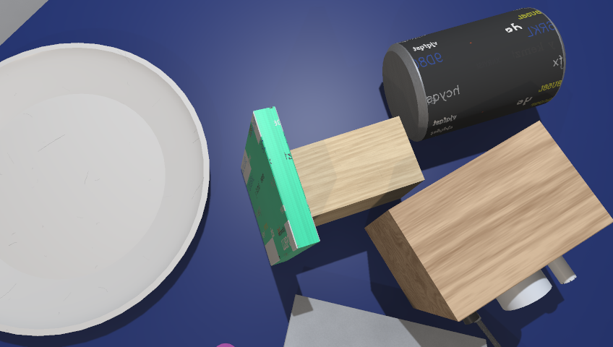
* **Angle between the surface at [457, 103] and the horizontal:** 44 deg
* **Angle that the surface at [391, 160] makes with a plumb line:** 90 deg
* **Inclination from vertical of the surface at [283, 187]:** 78 deg
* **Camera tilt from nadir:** 13 deg
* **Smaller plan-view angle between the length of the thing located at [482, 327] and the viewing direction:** 38 deg
